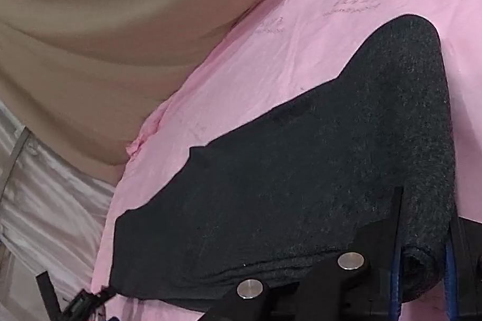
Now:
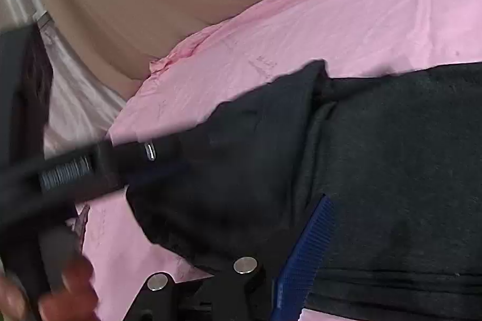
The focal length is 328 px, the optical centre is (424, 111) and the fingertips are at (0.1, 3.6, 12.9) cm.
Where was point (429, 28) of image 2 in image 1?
[292, 68]
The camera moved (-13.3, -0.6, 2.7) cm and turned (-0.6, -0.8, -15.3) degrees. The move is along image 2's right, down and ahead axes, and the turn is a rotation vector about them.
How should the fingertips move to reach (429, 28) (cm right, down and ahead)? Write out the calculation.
In image 1: (292, 68)
Lens distortion: too large to triangulate
Depth ~ 32.9 cm
Right of the camera ~ 0.6 cm
Down from the camera ~ -8.5 cm
From the fingertips = (right, down, depth) - fingertips = (0.6, -8.5, 32.9) - (0.1, 3.6, 12.9) = (0.5, -12.1, 20.0) cm
Between the fingers? no
